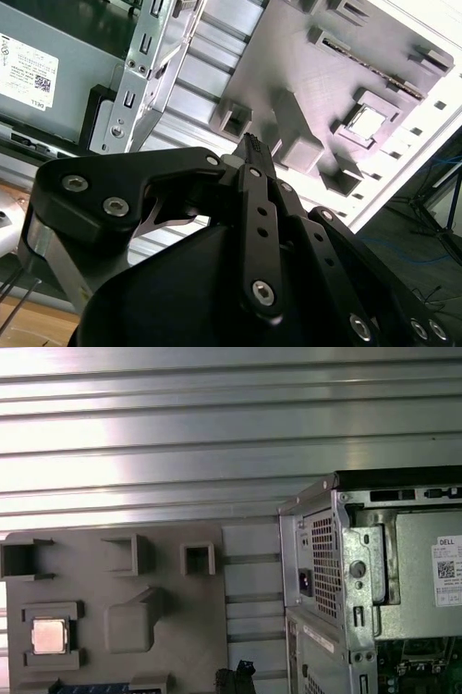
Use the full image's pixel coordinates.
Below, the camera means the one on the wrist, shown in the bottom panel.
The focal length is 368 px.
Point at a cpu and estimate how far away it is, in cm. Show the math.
Pixel: (48, 635)
Edge pixels: (31, 636), (67, 636)
Apparent size = 67 - 31 = 36 px
Actual size ≈ 3.5 cm
Depth = focal length × actual size / apparent size = 368 × 3.5 / 36 = 35.8 cm
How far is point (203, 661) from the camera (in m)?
0.368
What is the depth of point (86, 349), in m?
0.382
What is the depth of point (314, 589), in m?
0.313
